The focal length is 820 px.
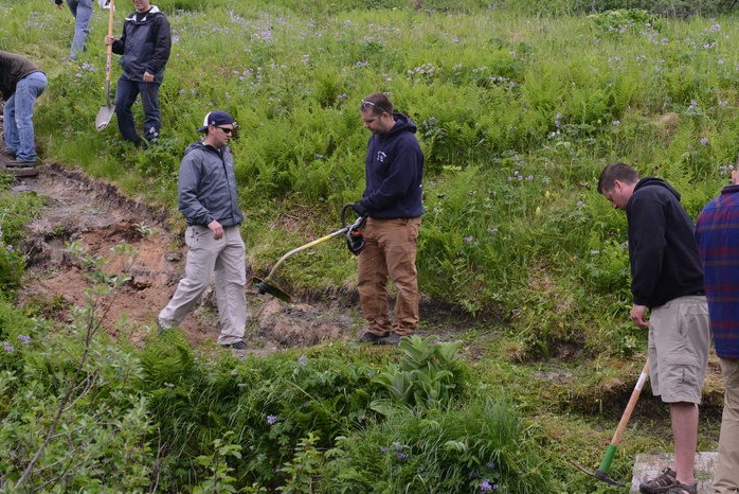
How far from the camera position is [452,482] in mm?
5275

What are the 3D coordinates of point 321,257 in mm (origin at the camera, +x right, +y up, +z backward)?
(-504, -104, -8736)

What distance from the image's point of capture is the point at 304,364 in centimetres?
652

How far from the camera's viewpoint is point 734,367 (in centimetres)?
457

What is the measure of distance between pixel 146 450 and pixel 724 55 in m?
8.36

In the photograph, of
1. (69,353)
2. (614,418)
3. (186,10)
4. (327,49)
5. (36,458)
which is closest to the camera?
(36,458)

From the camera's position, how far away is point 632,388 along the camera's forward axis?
6522 millimetres

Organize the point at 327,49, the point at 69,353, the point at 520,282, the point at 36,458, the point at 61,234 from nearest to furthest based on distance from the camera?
1. the point at 36,458
2. the point at 69,353
3. the point at 520,282
4. the point at 61,234
5. the point at 327,49

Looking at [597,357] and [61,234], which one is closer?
[597,357]

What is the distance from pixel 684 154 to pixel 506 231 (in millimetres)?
1994

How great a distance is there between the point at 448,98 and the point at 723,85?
127 inches

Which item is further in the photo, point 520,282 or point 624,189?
point 520,282

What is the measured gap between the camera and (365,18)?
51.6ft

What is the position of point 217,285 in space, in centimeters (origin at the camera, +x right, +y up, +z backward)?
(-138, -35, -762)

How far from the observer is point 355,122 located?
1003 centimetres

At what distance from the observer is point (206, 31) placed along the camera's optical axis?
14.6 metres

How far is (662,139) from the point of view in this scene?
8605 mm

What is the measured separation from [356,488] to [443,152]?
16.1 feet

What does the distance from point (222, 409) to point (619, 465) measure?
2978 mm

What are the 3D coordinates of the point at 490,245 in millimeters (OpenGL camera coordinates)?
(1183, 16, -7938)

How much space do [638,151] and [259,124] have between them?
4.61 meters

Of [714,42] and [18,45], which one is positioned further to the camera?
[18,45]

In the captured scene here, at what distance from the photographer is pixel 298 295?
8517mm
